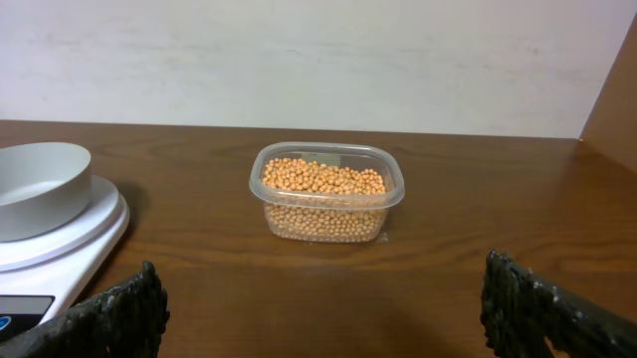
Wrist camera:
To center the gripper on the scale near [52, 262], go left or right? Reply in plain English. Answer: To bring the tool in line with the scale near [52, 262], nudge it left.
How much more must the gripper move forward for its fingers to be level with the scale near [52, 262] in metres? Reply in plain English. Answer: In the gripper's forward direction, the gap from the tips to the scale near [52, 262] measures 0.152m.
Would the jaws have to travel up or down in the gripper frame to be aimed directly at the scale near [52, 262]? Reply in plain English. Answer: In the gripper's frame, pointing straight at the scale near [52, 262] requires the gripper to move down.
